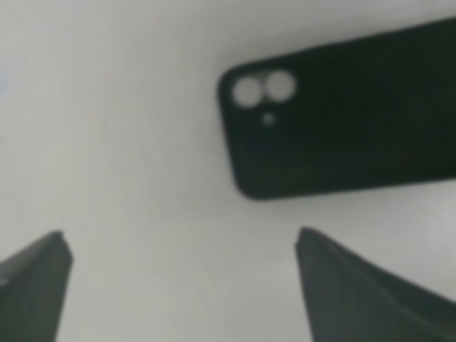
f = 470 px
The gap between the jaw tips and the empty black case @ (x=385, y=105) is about 14.1 cm.
